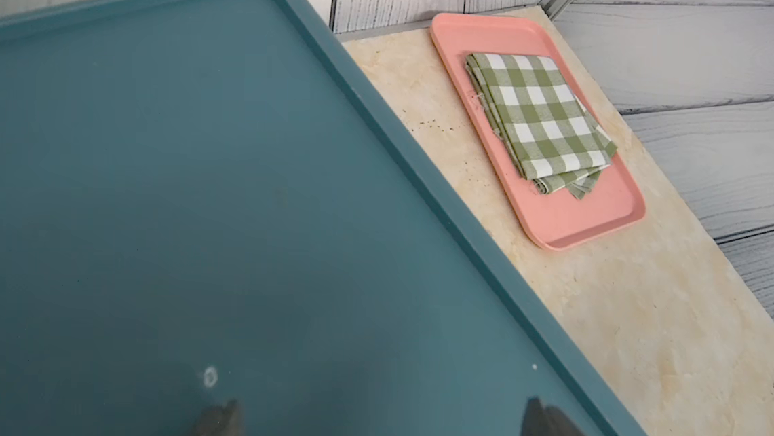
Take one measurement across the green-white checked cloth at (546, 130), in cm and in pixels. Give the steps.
Real size ≈ 19.6 cm
Edges: (490, 54), (590, 190)
Apparent size = √((590 − 490)² + (190 − 54)²) = 169 px
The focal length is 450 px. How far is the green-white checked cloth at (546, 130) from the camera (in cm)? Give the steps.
Depth = focal length × real size ÷ apparent size = 450 × 19.6 ÷ 169 = 52.2 cm
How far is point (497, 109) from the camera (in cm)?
53.7
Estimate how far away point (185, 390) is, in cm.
11.0
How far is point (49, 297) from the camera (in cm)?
11.1
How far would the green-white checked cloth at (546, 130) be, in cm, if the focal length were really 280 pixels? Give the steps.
Depth = focal length × real size ÷ apparent size = 280 × 19.6 ÷ 169 = 32.5 cm
